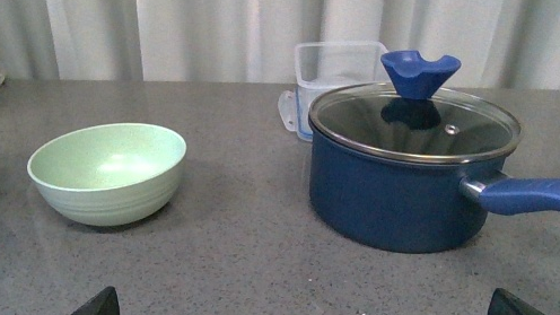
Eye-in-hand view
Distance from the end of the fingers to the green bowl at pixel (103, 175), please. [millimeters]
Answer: 385 millimeters
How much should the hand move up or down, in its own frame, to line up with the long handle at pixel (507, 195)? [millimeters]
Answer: Down 76 millimeters
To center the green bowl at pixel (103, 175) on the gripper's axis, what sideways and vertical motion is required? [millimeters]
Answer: Left 163 millimeters and down 134 millimeters
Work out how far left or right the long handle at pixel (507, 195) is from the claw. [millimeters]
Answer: Right 155 millimeters
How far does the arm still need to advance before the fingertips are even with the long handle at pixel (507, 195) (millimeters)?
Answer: 180 millimeters
